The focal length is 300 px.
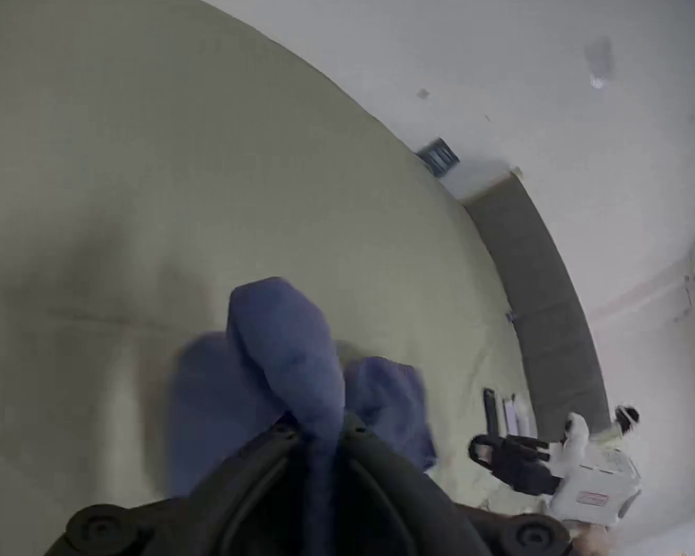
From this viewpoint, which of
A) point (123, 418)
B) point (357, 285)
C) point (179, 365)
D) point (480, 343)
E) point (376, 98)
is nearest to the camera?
point (123, 418)

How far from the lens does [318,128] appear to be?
532 millimetres

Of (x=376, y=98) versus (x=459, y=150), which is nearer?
(x=376, y=98)

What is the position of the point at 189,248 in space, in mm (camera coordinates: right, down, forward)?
(-139, -27, 235)

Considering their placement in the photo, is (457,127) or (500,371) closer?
(500,371)

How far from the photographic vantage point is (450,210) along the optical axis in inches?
40.97

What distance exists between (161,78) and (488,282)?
1.03 meters

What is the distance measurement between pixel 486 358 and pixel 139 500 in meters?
0.76

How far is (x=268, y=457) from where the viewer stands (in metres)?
0.07

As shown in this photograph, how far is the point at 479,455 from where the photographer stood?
0.29 metres

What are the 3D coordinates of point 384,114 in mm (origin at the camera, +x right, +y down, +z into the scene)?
(145, -603, 987)

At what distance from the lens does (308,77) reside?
0.66 m

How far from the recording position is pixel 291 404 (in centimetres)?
9.2

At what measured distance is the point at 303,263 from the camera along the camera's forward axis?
13.38 inches

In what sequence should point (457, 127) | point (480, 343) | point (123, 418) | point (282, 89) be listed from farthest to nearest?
1. point (457, 127)
2. point (480, 343)
3. point (282, 89)
4. point (123, 418)

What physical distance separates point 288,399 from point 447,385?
475 mm

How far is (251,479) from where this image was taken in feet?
0.20

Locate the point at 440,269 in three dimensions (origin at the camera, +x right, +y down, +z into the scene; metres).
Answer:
(0.221, -0.021, 0.682)

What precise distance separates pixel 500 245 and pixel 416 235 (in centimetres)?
67.9

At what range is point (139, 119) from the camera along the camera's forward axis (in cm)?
23.7

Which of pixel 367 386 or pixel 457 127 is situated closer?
pixel 367 386

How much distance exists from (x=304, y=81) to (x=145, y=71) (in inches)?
17.36

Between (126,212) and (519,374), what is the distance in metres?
1.07
